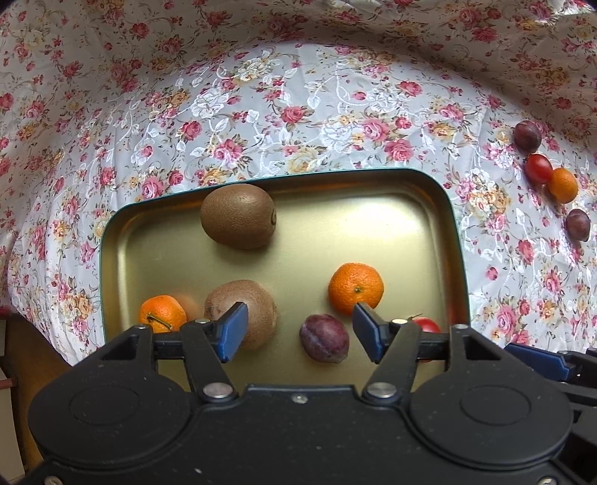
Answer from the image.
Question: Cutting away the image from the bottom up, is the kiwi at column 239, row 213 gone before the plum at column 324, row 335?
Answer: no

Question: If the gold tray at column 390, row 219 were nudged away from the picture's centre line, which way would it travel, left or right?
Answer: right

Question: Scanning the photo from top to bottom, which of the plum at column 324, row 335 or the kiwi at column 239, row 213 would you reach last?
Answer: the plum

